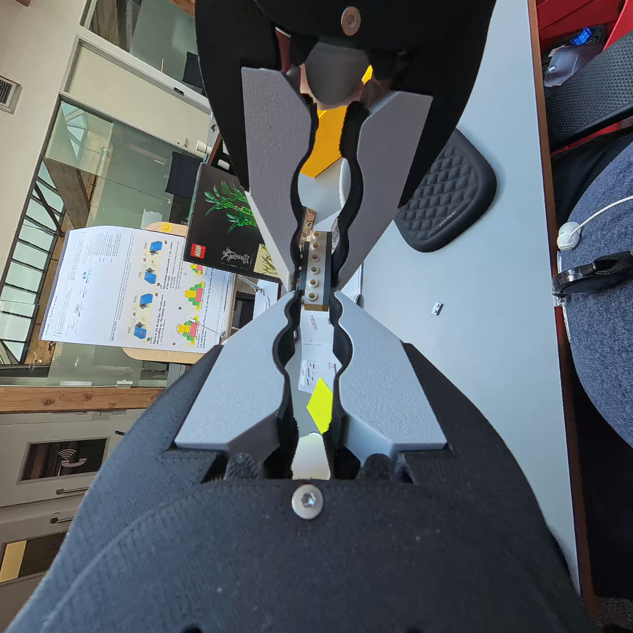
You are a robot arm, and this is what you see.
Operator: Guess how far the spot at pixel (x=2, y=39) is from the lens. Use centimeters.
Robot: 326.1 centimeters
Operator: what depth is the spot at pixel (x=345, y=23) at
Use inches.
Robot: 3.1 inches
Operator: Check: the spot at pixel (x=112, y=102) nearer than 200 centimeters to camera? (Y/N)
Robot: N
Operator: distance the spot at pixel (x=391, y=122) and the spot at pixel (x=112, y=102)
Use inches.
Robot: 226.7 inches
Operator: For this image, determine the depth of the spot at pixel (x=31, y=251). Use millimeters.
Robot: 3422 millimeters
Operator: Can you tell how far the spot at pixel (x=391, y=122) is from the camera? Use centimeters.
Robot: 10.0 centimeters
